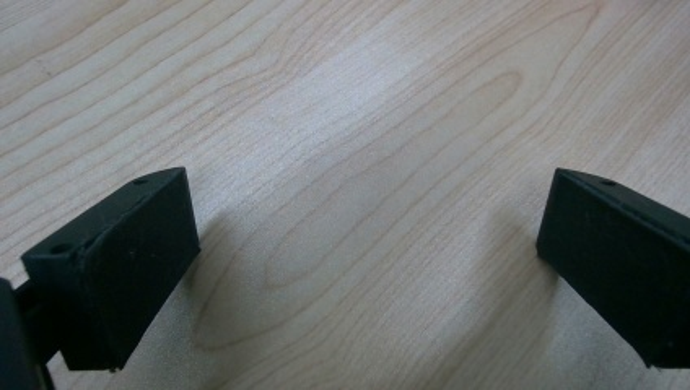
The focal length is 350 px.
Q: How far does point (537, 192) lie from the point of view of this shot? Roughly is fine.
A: 4 in
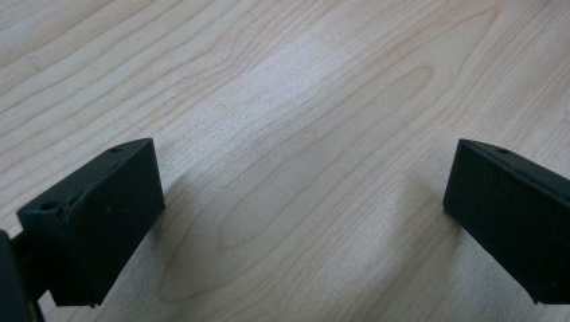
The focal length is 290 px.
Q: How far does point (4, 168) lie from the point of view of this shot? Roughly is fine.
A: 4 in
